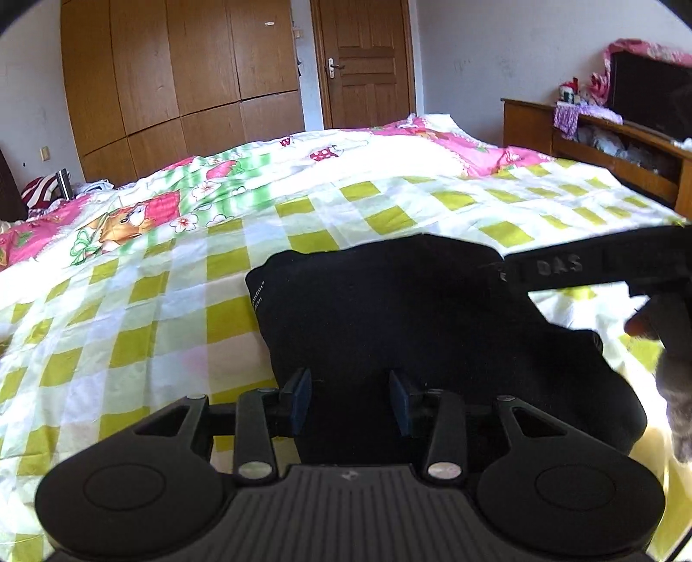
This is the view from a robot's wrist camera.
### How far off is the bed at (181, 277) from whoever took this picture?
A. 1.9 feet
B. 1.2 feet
B.

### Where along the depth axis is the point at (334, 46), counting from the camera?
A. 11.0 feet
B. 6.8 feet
B.

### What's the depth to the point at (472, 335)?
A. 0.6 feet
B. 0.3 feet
A.

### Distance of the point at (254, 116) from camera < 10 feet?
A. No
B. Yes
B.

